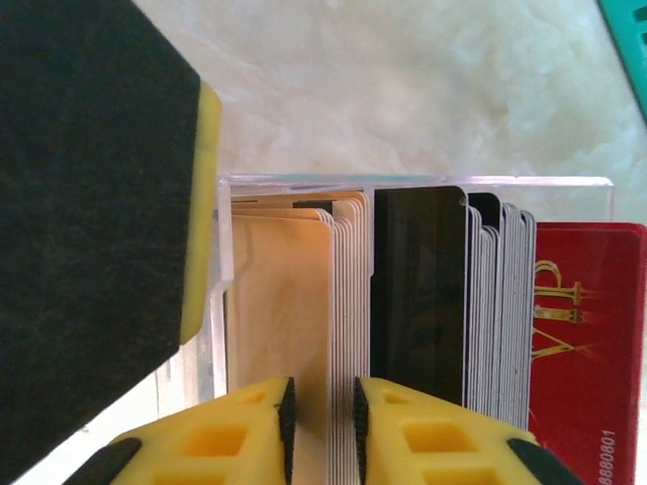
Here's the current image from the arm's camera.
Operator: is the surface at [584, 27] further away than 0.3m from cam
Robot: no
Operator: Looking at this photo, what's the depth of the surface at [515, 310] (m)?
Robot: 0.095m
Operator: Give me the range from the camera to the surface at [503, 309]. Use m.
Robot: 0.094m
